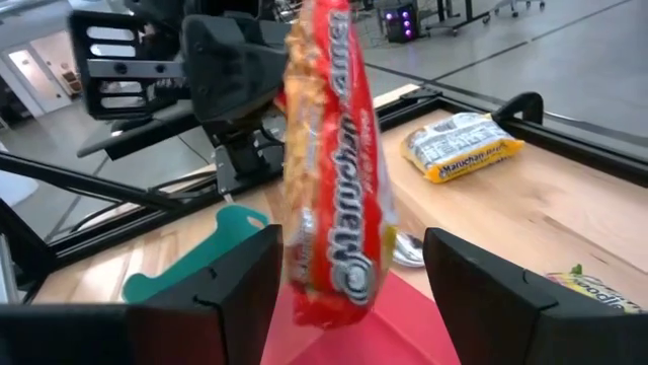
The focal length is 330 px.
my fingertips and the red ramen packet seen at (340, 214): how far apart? Looks like 1.4 cm.
